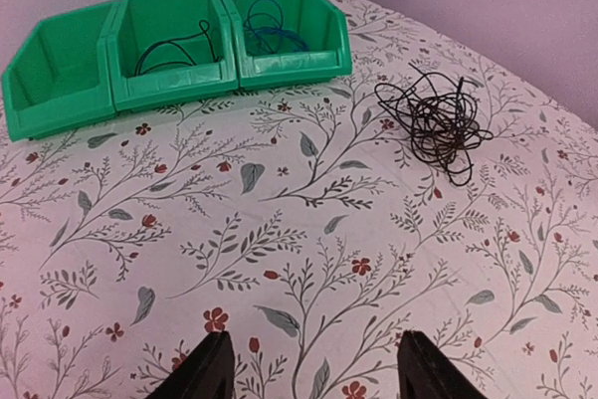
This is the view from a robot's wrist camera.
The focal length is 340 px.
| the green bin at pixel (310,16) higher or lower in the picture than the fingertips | Higher. |
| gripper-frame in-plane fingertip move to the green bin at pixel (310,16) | 0.007 metres to the left; 0.099 metres up. |
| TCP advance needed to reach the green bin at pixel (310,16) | 0.378 metres. |
